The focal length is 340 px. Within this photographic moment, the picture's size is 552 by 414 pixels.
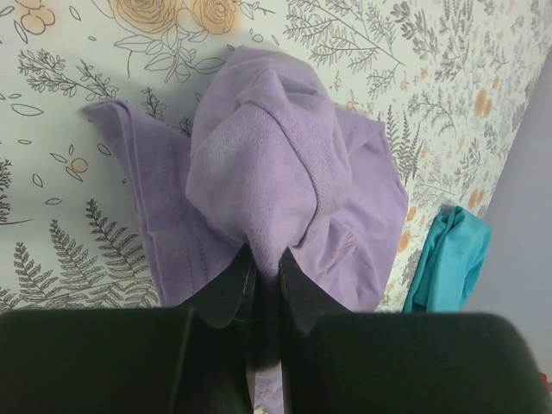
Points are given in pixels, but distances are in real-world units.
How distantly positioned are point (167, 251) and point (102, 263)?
0.050 metres

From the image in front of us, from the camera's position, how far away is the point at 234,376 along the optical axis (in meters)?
0.068

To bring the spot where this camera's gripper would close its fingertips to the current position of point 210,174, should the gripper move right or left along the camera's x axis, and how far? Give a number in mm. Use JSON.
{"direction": "left", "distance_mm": 21}

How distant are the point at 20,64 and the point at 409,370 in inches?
7.05

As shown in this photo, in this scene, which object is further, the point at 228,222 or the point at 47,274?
the point at 47,274

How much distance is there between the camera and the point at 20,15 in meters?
0.137

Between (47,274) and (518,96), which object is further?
(518,96)

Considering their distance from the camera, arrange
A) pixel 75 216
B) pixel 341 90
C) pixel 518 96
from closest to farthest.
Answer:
pixel 75 216
pixel 341 90
pixel 518 96

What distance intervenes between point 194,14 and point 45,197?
0.123 metres

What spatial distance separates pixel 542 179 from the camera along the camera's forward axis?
644 mm

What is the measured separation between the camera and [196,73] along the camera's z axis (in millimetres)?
194

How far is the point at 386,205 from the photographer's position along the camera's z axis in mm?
354

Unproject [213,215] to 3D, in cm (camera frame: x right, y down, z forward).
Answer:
(-2.1, 0.2, 12.9)

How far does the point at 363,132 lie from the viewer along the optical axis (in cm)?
29.5

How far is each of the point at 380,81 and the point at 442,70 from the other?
0.421 feet

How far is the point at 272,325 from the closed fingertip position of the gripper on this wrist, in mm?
44

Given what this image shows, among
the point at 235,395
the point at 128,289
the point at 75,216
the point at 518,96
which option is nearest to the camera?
the point at 235,395

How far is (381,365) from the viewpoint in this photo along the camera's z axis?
30 mm

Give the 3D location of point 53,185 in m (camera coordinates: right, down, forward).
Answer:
(-0.104, -0.012, 0.162)

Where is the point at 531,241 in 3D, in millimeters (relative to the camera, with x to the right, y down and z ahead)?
(505, 61, 642)

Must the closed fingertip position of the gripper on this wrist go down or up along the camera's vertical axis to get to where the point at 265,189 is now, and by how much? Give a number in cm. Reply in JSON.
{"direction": "up", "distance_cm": 2.6}

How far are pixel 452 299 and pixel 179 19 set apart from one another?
0.568m

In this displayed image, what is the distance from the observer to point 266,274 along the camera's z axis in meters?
0.114

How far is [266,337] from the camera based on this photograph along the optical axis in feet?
0.358

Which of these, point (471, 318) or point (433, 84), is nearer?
point (471, 318)

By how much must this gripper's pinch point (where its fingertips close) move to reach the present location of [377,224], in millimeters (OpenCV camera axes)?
(111, -3, 194)

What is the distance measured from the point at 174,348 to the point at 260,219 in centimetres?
8.3
